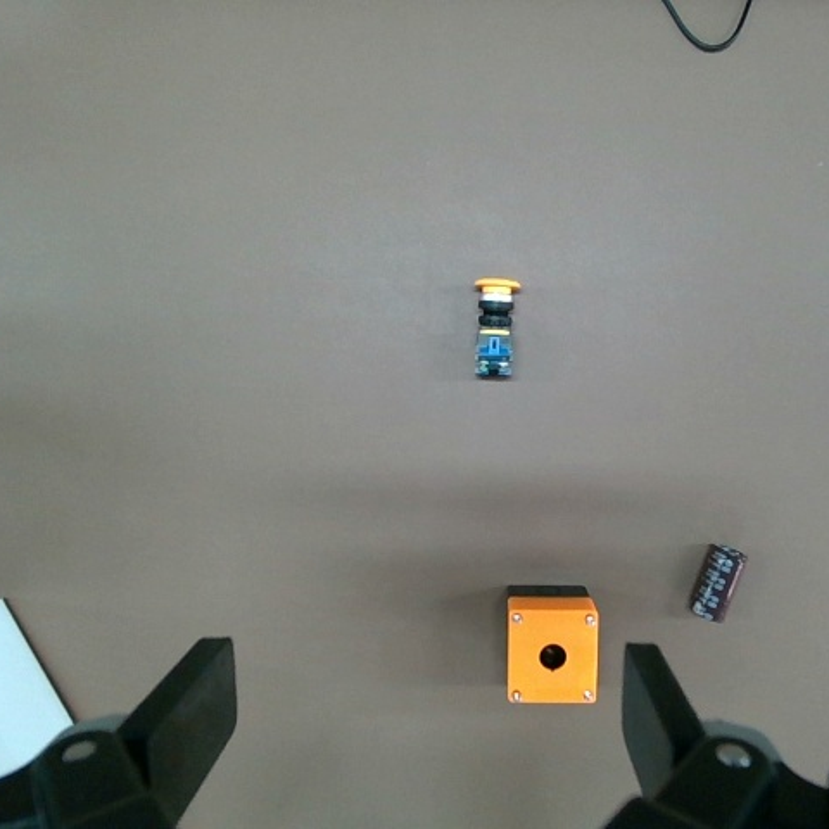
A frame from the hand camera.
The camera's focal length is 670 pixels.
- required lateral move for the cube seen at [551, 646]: right
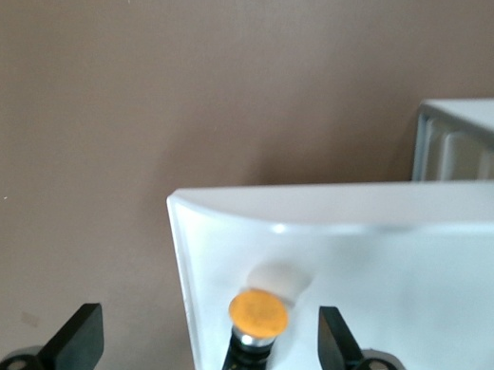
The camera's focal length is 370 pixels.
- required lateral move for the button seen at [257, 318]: right
